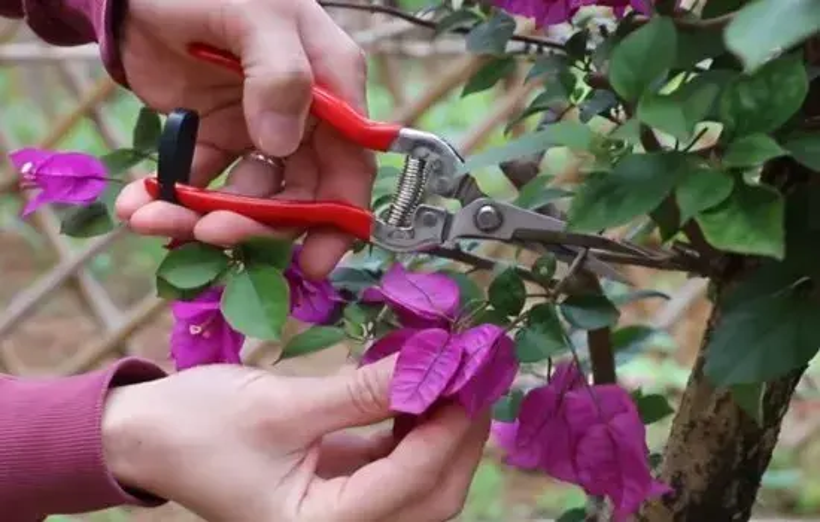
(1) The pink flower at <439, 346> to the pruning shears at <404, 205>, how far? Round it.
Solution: Going straight from the pink flower at <439, 346> to the pruning shears at <404, 205> covers 3 in.
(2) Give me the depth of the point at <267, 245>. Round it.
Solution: Judging by eye, the point at <267, 245> is 29 in from the camera.
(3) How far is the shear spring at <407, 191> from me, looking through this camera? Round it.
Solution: The shear spring at <407, 191> is at a depth of 31 in.
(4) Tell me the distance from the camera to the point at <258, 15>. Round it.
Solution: Seen from the camera, the point at <258, 15> lies at a depth of 30 in.
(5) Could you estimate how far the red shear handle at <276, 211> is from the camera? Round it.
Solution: The estimated depth of the red shear handle at <276, 211> from the camera is 31 in.
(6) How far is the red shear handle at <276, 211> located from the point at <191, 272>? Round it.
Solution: The point at <191, 272> lies at a distance from the red shear handle at <276, 211> of about 2 in.
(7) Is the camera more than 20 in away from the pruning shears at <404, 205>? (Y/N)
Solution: Y.
